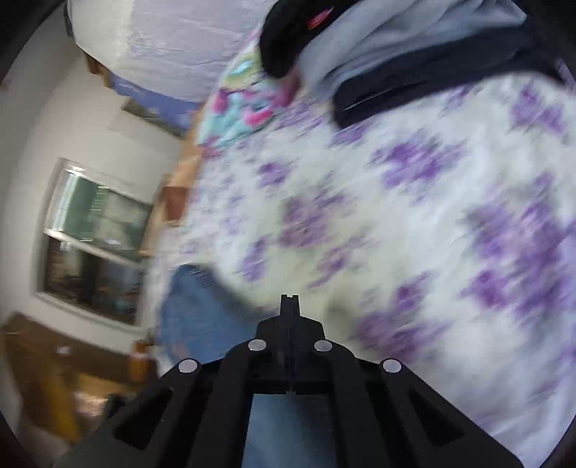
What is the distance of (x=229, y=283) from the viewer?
0.228 meters

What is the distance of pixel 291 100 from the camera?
0.254m

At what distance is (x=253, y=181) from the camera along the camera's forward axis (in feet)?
0.810

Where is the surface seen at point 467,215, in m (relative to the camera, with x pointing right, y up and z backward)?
(0.080, 0.013, -0.076)

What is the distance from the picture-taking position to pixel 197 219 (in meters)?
0.397

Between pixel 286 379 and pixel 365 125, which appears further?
pixel 365 125

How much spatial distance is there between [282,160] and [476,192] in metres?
0.186

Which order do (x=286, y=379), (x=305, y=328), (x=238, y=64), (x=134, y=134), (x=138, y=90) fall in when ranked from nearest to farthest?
(x=286, y=379)
(x=305, y=328)
(x=238, y=64)
(x=138, y=90)
(x=134, y=134)

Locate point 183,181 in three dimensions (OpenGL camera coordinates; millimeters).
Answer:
(-345, 209, -647)

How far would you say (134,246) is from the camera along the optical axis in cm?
157.7

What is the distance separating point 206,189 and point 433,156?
407mm

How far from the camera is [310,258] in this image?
0.151 m

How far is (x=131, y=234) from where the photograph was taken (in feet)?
5.051

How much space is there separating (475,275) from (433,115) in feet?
0.323

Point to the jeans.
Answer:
[194, 317]

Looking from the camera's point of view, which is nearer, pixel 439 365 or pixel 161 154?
pixel 439 365

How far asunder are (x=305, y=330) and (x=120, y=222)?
6.545 ft

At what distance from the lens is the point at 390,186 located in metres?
0.116
